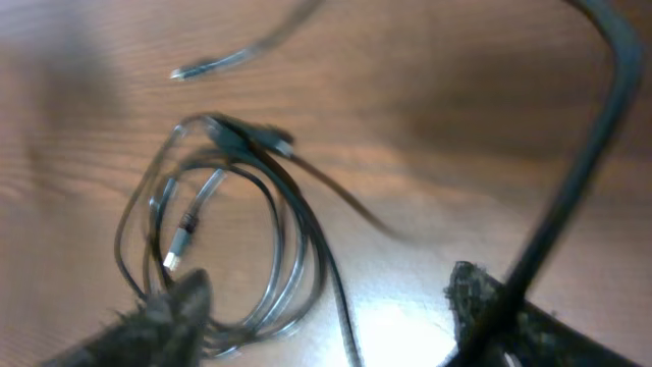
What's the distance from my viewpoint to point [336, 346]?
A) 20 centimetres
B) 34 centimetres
A
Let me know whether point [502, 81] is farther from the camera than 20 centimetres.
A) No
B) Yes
A
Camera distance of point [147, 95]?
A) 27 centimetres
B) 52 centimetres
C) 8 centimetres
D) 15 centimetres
A
